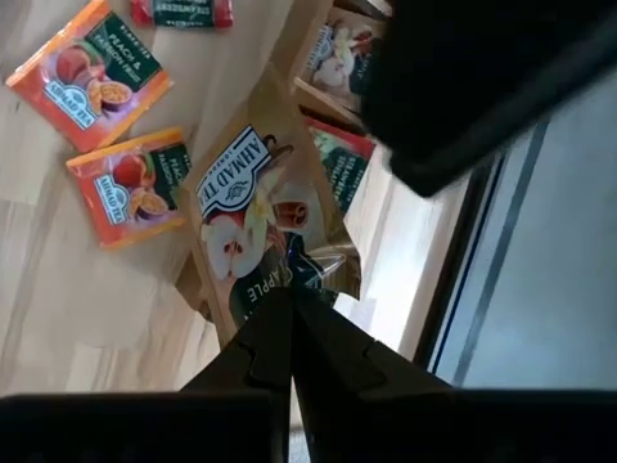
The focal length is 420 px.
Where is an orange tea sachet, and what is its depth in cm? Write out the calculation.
Pixel: (91, 81)
Edges: (49, 120), (136, 40)
Apparent size = √((136 - 49)² + (120 - 40)²) = 118 px
Real size ≈ 7.4 cm
Distance from the camera = focal length · real size / apparent size = 420 · 7.4 / 118 = 26.3 cm
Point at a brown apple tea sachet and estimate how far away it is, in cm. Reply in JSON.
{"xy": [257, 205], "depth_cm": 11.2}
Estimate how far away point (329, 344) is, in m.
0.073
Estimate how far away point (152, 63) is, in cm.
26.9
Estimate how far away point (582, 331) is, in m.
2.110
